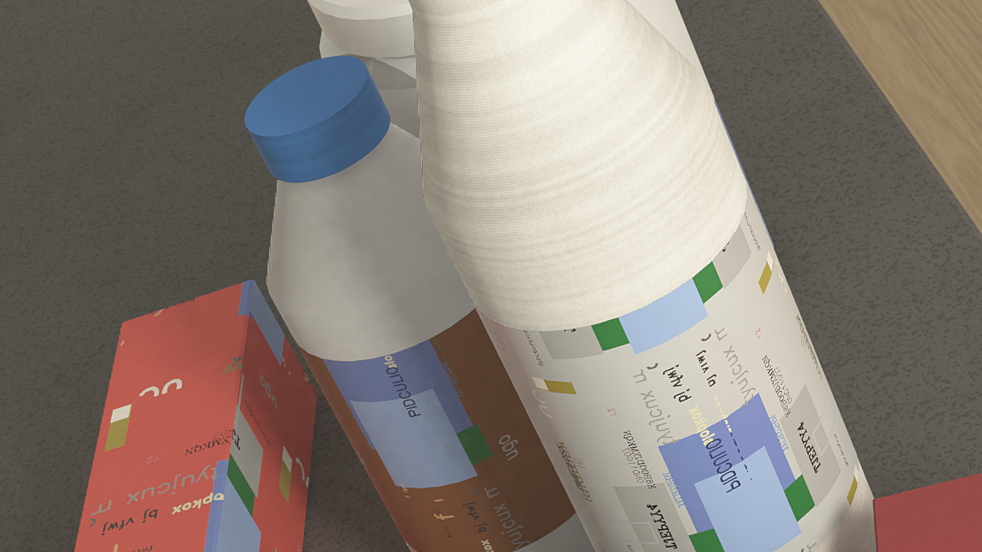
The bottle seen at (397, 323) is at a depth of 55.8 centimetres.
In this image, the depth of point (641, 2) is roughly 60.3 centimetres.
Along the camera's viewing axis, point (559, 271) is 47.2 centimetres out.
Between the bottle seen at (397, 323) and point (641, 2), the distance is 10.6 centimetres.
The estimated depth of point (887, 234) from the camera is 66.6 centimetres.
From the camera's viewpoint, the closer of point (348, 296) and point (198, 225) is point (348, 296).
